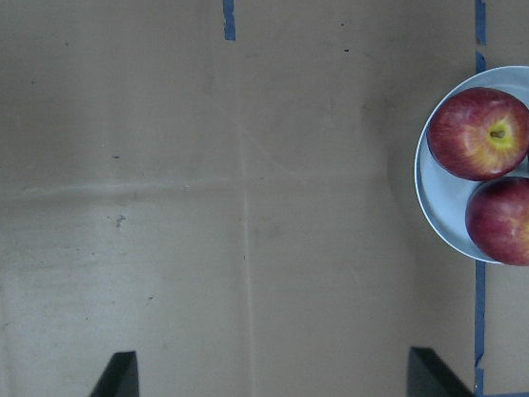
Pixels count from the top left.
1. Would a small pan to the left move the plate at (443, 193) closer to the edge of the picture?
yes
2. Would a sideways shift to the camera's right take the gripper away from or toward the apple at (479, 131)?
toward
